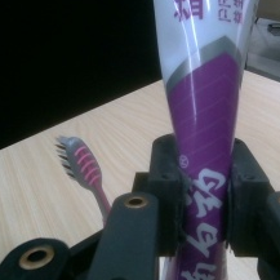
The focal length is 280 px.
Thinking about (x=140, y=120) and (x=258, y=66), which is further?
(x=258, y=66)

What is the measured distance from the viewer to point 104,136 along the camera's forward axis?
0.466 m

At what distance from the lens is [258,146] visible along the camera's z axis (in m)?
0.376

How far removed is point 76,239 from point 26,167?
0.171m

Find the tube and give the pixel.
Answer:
(205, 106)

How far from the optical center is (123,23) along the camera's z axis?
581 mm

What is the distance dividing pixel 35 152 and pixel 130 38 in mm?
310

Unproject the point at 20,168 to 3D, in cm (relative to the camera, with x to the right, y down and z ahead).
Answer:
(-17.9, 4.3, 44.3)

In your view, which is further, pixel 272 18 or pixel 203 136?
pixel 272 18

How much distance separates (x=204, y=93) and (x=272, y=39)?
8.312 ft

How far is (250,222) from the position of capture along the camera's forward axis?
2.86 inches

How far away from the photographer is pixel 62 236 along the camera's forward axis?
12.86 inches

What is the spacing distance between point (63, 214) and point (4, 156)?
186mm

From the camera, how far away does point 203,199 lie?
3.11 inches

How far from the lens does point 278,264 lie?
2.43 inches

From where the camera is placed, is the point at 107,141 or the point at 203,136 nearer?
the point at 203,136

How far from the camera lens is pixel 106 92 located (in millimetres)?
626

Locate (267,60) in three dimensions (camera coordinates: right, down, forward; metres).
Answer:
(0.934, -0.585, 1.954)
